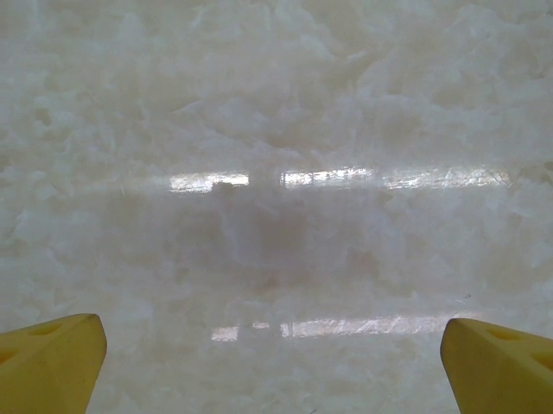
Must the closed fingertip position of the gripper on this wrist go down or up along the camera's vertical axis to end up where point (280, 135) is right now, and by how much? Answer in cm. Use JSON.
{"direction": "up", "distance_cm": 9.0}

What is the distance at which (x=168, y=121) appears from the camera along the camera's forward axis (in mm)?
253

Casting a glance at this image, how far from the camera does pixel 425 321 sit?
27.9cm

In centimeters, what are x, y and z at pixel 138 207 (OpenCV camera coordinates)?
(-10.2, -0.2, 26.2)

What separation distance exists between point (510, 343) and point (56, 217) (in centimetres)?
29.0

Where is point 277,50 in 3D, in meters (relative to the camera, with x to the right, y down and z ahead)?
(0.005, -0.116, 0.247)

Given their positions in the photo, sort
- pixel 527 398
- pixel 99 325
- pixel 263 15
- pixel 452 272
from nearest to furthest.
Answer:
pixel 527 398, pixel 99 325, pixel 263 15, pixel 452 272

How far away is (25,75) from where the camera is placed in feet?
0.809

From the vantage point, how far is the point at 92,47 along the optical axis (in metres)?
0.244

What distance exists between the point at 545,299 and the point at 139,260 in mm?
333

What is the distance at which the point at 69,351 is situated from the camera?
0.080 m

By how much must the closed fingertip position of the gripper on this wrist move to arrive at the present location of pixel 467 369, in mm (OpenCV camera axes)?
(48, 6, -10)

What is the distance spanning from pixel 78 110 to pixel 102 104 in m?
0.019

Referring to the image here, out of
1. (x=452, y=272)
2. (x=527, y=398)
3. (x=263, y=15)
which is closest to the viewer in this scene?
(x=527, y=398)

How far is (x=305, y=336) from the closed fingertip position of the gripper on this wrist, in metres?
0.200

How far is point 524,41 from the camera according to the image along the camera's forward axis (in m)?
0.249

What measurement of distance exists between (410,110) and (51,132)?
27.1 cm

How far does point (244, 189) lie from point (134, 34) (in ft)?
0.450

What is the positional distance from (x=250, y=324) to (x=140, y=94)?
198mm

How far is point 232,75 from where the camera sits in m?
0.249

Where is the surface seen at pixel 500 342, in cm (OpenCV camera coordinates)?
(5.1, 3.0, 7.5)

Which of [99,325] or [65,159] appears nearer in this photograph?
[99,325]

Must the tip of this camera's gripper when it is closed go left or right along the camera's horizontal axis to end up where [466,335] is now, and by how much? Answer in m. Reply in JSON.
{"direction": "right", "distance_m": 0.048}

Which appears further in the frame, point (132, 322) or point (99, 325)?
point (132, 322)

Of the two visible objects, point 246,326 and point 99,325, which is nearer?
point 99,325

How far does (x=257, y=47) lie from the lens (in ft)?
0.809

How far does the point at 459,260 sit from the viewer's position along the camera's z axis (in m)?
0.272
